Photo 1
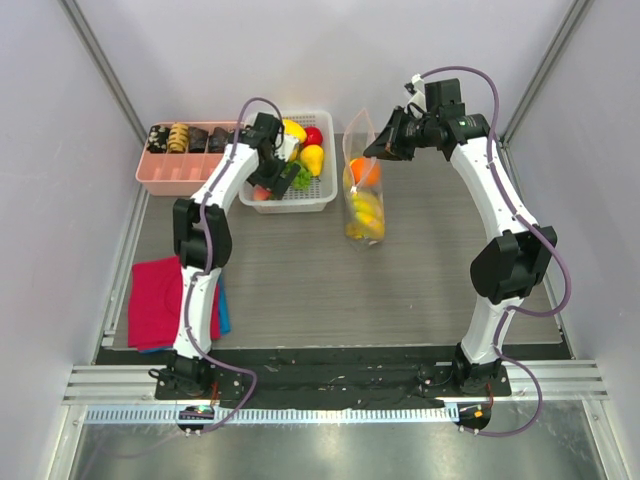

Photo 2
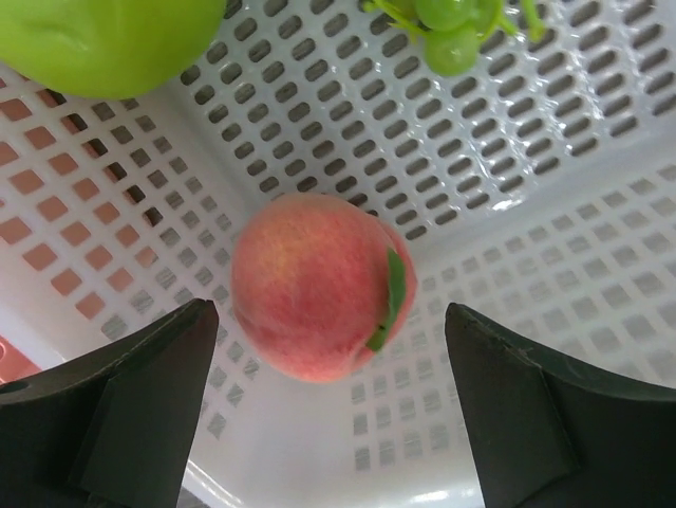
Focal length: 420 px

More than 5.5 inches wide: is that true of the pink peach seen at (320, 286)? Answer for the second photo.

No

